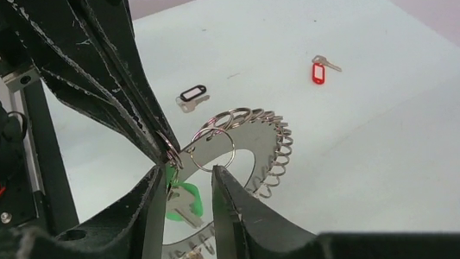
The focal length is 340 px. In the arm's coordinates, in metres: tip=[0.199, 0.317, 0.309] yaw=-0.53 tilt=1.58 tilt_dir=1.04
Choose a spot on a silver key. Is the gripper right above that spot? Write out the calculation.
Silver key: pixel (180, 198)
Going straight down, the gripper lands at: (194, 212)
Offset right in the picture ≈ -0.007 m
Offset up in the picture ≈ 0.004 m
Picture right, in the arm's axes = (cos(yaw), sin(yaw)) = (cos(-0.53), sin(-0.53)) = (0.863, -0.506)
Picture up, in the arm's axes = (-sin(yaw), cos(yaw)) = (0.506, 0.863)
Move = offset right · picture right + offset up · picture up = -0.007 · (0.863, -0.506) + 0.004 · (0.506, 0.863) = (-0.004, 0.007) m
New position = tip + move = (0.199, 0.317) + (-0.004, 0.007) = (0.195, 0.324) m
Length of the move = √((-0.004)² + 0.007²) = 0.008 m
Lined up (within 0.02 m)? 0.008 < 0.02, so yes
